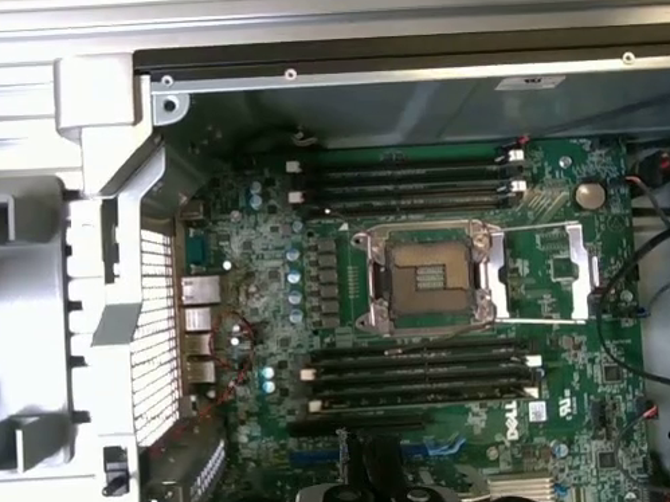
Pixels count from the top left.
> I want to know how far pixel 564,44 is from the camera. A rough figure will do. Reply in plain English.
Seen from the camera, pixel 564,44 lies at a depth of 0.22 meters.
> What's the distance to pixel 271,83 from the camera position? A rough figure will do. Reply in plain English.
The camera sees pixel 271,83 at a depth of 0.21 meters.
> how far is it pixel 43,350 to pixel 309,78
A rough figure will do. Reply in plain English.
Pixel 43,350 and pixel 309,78 are 0.28 meters apart.
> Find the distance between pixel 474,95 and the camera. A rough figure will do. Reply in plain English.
From the lens, pixel 474,95 is about 0.26 meters away.
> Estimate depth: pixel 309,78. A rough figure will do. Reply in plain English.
Pixel 309,78 sits 0.21 meters from the camera.
